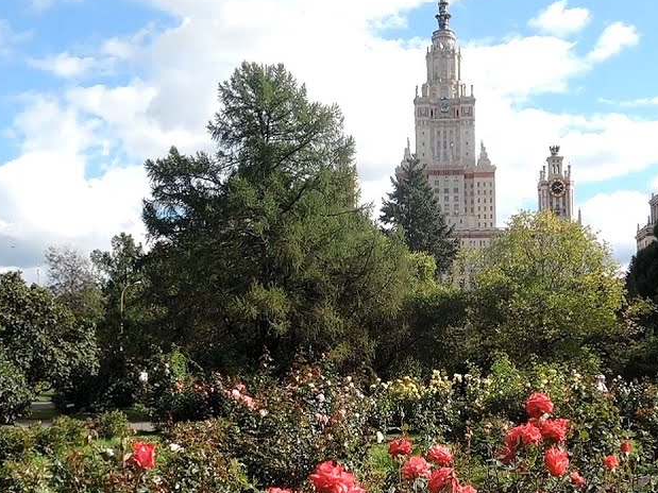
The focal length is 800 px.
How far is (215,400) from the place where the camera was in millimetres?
13036

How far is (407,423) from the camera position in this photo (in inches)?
413

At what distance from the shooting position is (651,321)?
68.1 feet

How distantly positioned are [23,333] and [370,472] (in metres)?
11.6

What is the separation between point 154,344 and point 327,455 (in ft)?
45.4

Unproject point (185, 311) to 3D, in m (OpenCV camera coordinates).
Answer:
(-3.17, 1.48, 18.24)

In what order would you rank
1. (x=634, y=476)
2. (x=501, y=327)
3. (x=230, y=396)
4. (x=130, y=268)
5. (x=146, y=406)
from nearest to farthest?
(x=634, y=476), (x=230, y=396), (x=146, y=406), (x=501, y=327), (x=130, y=268)

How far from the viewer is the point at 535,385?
372 inches

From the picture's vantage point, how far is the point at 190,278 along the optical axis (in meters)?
18.2

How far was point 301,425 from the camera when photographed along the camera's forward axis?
220 inches

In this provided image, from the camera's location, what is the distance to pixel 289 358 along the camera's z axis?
1798cm

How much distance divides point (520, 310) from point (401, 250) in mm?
3311

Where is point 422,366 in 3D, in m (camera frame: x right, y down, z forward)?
(2.22, 2.84, 18.65)

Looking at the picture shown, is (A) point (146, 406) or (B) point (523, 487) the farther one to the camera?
(A) point (146, 406)

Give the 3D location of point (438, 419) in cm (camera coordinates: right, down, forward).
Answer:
(135, 213, 965)

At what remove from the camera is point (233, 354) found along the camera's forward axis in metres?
17.6

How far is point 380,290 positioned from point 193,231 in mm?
4601

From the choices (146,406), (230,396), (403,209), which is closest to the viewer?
(230,396)

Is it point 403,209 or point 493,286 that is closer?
point 493,286

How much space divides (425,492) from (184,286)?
15314 mm

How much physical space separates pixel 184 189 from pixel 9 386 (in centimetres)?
749

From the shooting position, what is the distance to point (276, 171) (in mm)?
19221

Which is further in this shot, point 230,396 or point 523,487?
point 230,396
